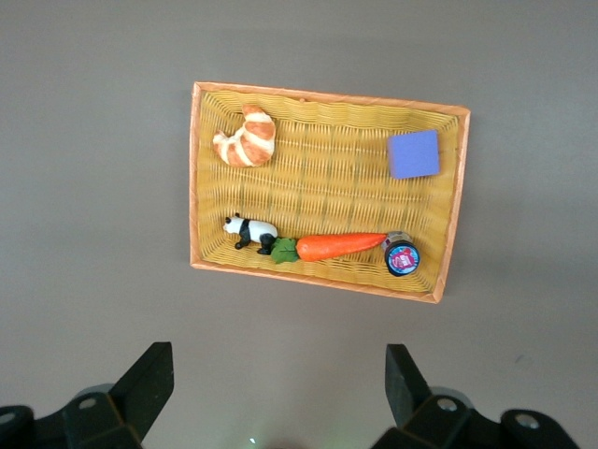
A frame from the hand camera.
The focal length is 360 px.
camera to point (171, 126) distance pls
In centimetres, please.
60.4 centimetres.

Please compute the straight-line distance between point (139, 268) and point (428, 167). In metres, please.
0.523 metres.

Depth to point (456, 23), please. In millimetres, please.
527 millimetres.

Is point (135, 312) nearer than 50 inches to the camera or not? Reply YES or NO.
YES.

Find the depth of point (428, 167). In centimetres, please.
50.3 centimetres.

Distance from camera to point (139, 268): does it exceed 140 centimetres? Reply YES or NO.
NO.

